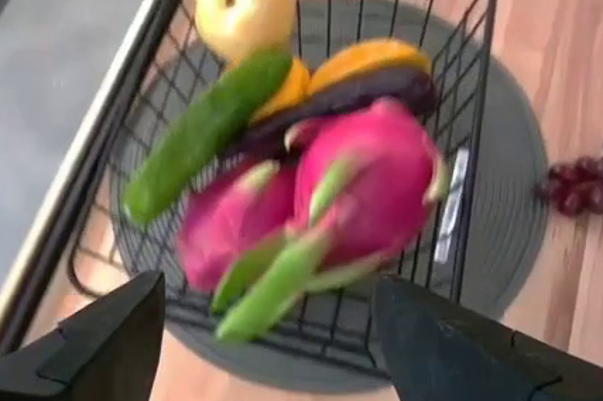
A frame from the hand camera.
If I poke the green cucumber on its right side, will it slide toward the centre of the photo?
no

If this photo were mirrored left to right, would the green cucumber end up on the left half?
no

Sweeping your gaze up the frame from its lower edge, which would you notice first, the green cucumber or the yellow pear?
the green cucumber

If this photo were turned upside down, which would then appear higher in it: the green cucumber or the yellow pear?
the green cucumber

